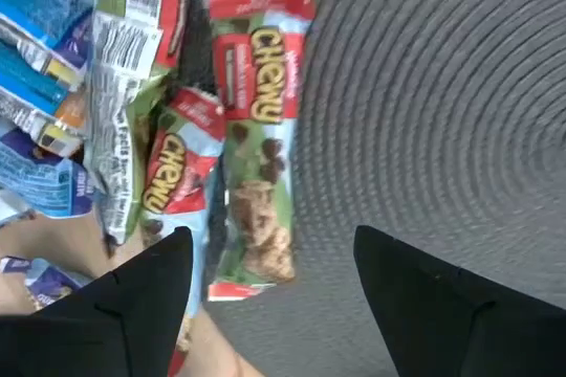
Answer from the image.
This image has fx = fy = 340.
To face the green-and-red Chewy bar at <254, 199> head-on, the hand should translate 0.9 centimetres to the left and 0.3 centimetres up.
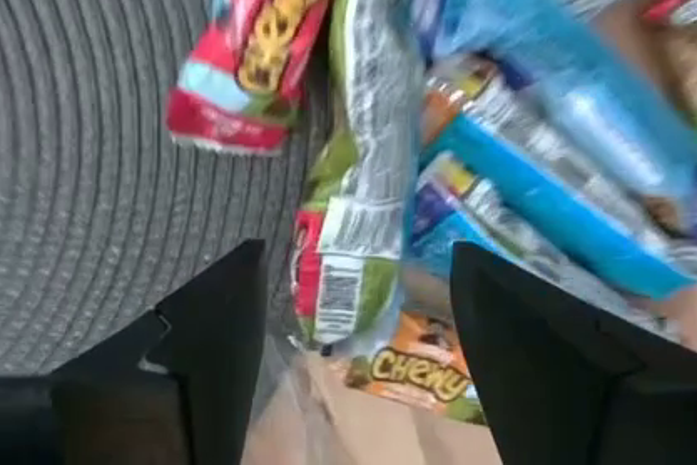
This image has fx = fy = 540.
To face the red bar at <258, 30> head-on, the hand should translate 2.3 centimetres to the left and 4.2 centimetres up.
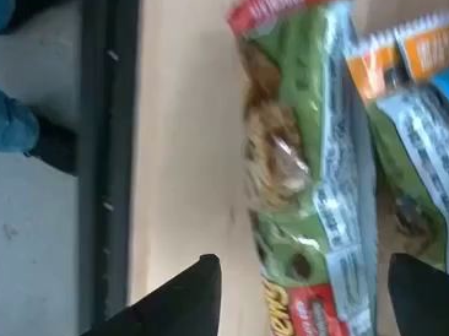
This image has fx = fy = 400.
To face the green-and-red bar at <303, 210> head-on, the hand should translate 0.3 centimetres to the left and 1.5 centimetres up.
